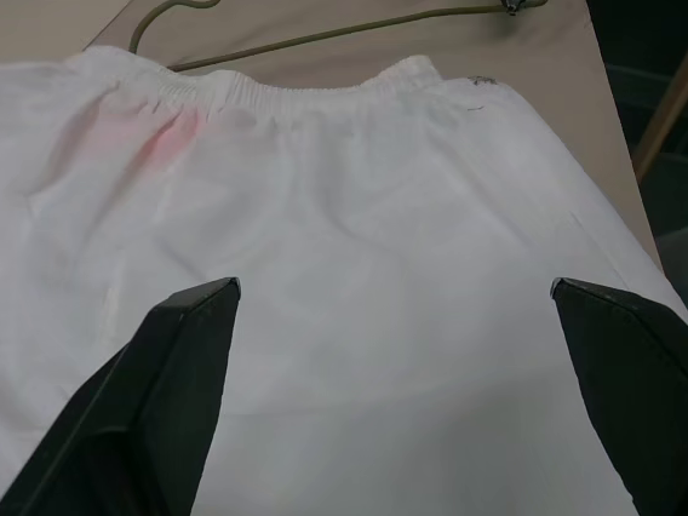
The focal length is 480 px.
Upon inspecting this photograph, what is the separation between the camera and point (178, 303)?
0.083 meters

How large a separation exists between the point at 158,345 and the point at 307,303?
0.139 metres

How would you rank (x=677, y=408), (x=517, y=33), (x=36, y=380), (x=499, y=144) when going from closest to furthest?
(x=677, y=408) → (x=36, y=380) → (x=499, y=144) → (x=517, y=33)

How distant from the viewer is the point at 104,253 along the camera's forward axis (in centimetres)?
23.4

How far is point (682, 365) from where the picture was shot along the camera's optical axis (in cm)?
6.5

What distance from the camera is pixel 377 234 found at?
231 mm

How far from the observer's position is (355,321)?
202 millimetres

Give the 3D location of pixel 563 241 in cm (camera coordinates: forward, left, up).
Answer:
(21.9, -10.1, 0.7)

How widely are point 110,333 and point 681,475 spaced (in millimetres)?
202

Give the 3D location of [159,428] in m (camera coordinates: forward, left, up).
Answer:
(0.064, 0.025, -0.023)

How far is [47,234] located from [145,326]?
0.699 ft

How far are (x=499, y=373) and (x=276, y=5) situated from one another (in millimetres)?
355

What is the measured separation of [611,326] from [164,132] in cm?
28.1

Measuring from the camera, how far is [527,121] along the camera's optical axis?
0.855 feet

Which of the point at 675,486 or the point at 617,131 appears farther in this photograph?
the point at 617,131

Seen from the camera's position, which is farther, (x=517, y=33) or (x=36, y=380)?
(x=517, y=33)

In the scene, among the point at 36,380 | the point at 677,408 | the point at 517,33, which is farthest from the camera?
the point at 517,33

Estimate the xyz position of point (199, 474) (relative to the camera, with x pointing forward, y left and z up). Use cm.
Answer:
(7.8, 2.4, -3.6)

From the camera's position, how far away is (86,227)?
0.248 metres

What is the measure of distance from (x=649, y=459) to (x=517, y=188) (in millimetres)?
187

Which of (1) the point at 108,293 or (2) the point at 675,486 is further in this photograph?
(1) the point at 108,293

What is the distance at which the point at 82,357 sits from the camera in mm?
198

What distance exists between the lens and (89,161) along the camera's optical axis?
28.6 cm
